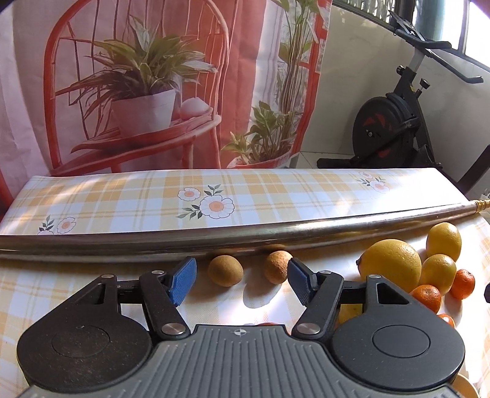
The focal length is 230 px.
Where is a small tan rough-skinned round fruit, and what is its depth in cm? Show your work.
Position in the image: (225, 271)
Opposite edges: (210, 278), (240, 263)
Apparent size = sqrt((240 - 210)^2 + (278 - 263)^2) = 34 px
Actual size: about 2.6 cm
Distance from the camera = focal length * actual size / apparent size = 230 * 2.6 / 34 = 17.6 cm
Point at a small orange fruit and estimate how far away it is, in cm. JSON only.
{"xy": [427, 294], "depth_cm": 14.7}
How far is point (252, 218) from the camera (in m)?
0.247
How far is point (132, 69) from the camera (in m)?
0.330
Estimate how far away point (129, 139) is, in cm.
41.2
